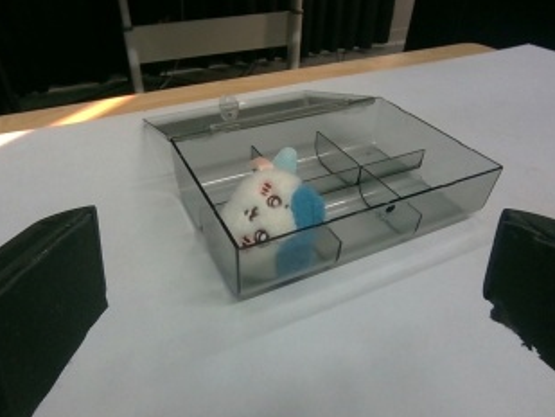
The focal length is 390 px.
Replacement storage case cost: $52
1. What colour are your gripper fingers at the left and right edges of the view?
They are black.
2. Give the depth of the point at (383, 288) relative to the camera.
Approx. 9.0 inches
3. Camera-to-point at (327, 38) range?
Approx. 95.3 inches
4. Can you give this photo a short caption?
Plush toy in a clear divided box
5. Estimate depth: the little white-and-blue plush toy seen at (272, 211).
Approx. 8.5 inches
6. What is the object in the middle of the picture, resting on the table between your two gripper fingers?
It is a see-through plastic box with an open lid and dividers inside.
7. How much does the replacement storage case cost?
The replacement storage case costs $52.
